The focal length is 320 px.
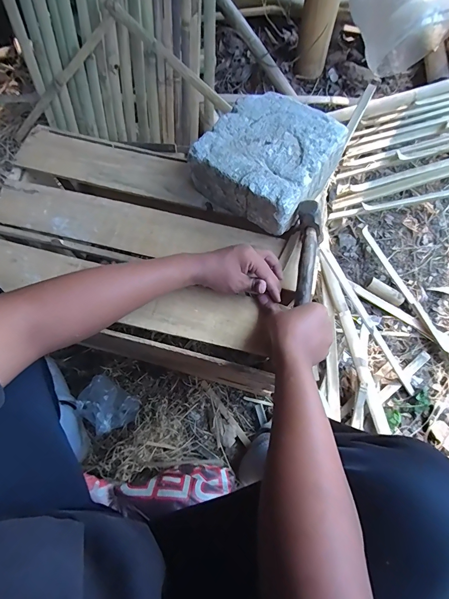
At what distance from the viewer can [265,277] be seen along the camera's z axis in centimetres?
50.5

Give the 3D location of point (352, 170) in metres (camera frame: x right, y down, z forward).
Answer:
(0.369, -0.370, 0.934)

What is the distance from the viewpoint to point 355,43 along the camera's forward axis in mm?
1102

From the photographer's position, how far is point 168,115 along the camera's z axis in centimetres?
89.0

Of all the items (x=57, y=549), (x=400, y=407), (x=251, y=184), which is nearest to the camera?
(x=57, y=549)

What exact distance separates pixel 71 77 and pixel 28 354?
0.799m

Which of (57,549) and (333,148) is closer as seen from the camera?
(57,549)

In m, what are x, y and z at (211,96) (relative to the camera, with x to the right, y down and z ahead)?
(-0.031, -0.500, 0.802)

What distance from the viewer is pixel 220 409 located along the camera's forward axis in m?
0.806

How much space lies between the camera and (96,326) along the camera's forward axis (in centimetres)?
41.2

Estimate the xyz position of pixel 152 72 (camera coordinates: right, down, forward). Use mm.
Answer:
(-184, -581, 831)

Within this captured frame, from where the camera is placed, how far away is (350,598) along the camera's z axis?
224 millimetres

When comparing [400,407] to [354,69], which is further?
[354,69]

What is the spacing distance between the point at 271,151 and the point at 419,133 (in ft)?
2.021

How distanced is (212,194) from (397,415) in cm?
68.7

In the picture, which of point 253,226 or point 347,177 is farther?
point 347,177

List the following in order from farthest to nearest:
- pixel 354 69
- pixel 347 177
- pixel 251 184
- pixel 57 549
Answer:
pixel 354 69 > pixel 347 177 > pixel 251 184 > pixel 57 549

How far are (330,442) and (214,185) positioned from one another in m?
0.423

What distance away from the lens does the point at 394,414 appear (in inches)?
31.43

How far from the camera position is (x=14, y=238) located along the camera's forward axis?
0.567 meters

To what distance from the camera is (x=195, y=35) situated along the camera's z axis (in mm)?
770

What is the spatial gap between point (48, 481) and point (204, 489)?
248 millimetres

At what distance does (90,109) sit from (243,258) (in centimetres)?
73.7
